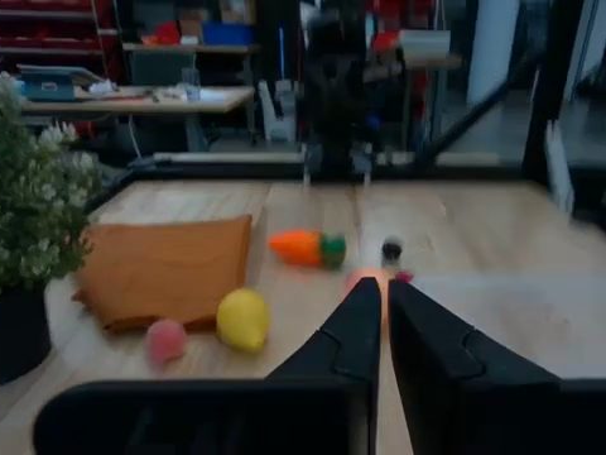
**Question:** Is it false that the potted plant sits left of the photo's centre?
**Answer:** no

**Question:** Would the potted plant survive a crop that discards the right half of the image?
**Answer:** yes

